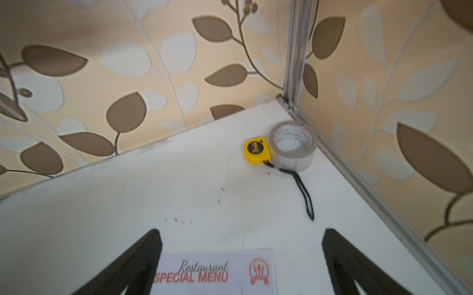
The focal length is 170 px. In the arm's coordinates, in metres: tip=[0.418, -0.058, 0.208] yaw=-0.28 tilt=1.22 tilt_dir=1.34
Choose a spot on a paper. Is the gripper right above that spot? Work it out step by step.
Paper: at (235, 272)
Going straight down, the gripper lands at: (258, 281)
Gap right in the picture ≈ -0.033 m
Gap up in the picture ≈ 0.008 m
Picture right, in the arm's axes = (cos(yaw), sin(yaw)) = (cos(-0.28), sin(-0.28)) = (0.961, -0.276)
Picture up, in the arm's axes = (-sin(yaw), cos(yaw)) = (0.276, 0.961)
Move = gap right × picture right + gap up × picture up = -0.033 × (0.961, -0.276) + 0.008 × (0.276, 0.961) = (-0.030, 0.017) m
Target = tip + move = (0.418, -0.058) + (-0.030, 0.017) = (0.388, -0.041) m
Distance to move = √((-0.030)² + 0.017²) = 0.034 m
Lined up (within 0.02 m)? 0.034 ≥ 0.02, so no
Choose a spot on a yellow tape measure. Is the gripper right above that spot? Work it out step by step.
Yellow tape measure: at (255, 150)
Going straight down, the gripper lands at: (258, 281)
Gap right in the picture ≈ 0.008 m
Gap up in the picture ≈ 0.199 m
Picture right, in the arm's axes = (cos(yaw), sin(yaw)) = (cos(-0.28), sin(-0.28)) = (0.961, -0.276)
Picture up, in the arm's axes = (-sin(yaw), cos(yaw)) = (0.276, 0.961)
Move = gap right × picture right + gap up × picture up = 0.008 × (0.961, -0.276) + 0.199 × (0.276, 0.961) = (0.063, 0.189) m
Target = tip + move = (0.418, -0.058) + (0.063, 0.189) = (0.481, 0.131) m
Distance to move = √(0.063² + 0.189²) = 0.199 m
Lined up (within 0.02 m)? 0.199 ≥ 0.02, so no
